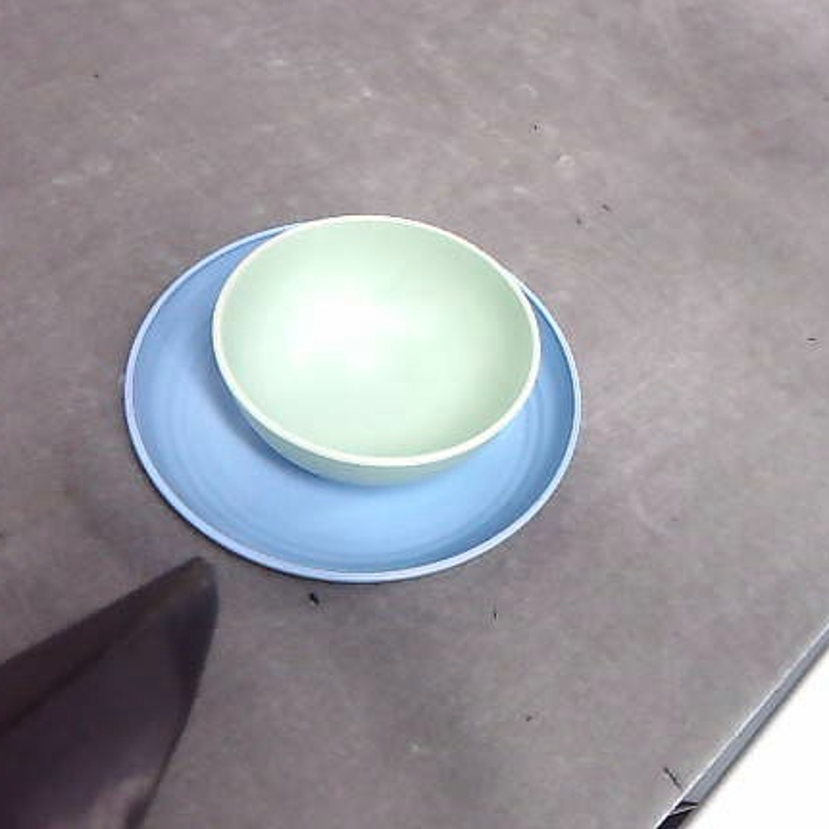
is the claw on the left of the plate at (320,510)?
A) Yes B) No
B) No
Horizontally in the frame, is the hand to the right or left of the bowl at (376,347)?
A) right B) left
A) right
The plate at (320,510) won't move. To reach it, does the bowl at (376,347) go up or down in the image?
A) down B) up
A) down
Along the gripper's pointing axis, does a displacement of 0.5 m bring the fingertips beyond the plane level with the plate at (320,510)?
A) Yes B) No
A) Yes
